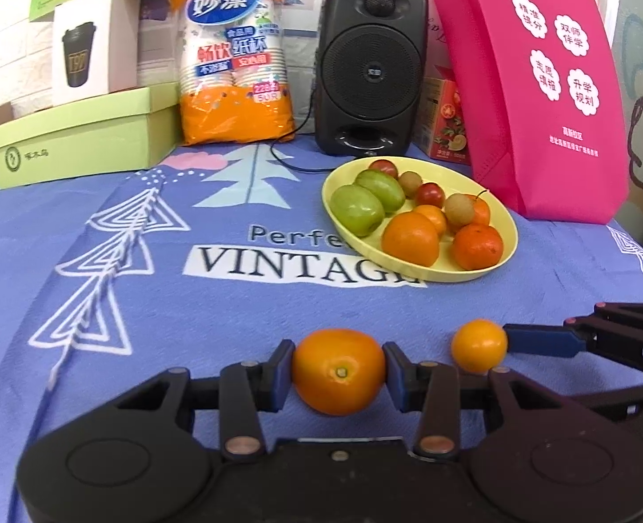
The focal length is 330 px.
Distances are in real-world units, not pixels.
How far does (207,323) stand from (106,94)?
337 mm

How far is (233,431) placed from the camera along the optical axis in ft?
0.210

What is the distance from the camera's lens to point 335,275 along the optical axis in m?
0.230

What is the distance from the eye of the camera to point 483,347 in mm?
159

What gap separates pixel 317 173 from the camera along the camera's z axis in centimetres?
34.8

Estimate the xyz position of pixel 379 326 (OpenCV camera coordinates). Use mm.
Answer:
(35, 39, 197)

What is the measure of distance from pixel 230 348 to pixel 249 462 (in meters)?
0.122

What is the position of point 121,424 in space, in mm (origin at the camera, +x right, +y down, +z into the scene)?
(-46, 36, 58)

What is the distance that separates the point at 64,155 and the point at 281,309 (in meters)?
0.341

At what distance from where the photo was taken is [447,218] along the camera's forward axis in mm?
253

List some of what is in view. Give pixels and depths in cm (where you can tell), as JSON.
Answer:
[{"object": "yellow plate", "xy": [506, 237]}, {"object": "black speaker", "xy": [370, 67], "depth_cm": 32.8}, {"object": "green box", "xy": [81, 148], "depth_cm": 29.5}, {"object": "pink bag", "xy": [544, 99], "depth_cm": 30.0}, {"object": "small fruit", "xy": [480, 346], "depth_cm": 16.0}]

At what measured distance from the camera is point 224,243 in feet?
0.797

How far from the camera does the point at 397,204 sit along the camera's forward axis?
0.274 m

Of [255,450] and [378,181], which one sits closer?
[255,450]

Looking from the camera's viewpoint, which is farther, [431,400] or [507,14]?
[507,14]

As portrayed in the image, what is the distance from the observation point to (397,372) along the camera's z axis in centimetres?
11.4

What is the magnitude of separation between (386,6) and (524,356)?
37.6 cm
